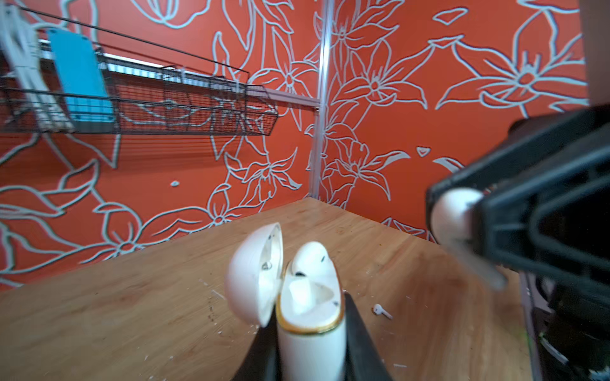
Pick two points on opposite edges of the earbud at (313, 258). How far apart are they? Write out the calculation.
Physical size ≈ 1.5 cm
Opposite edges: (293, 260), (328, 257)
Apparent size = √((328 − 293)² + (260 − 257)²) = 35 px
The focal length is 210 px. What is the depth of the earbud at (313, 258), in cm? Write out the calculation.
Distance = focal length × physical size ÷ apparent size = 210 × 1.5 ÷ 35 = 9.0 cm
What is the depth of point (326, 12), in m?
0.855
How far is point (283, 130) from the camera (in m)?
0.835
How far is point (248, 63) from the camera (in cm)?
66.1
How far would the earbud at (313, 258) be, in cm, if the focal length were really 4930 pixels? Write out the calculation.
Distance = focal length × physical size ÷ apparent size = 4930 × 1.5 ÷ 35 = 211.3 cm
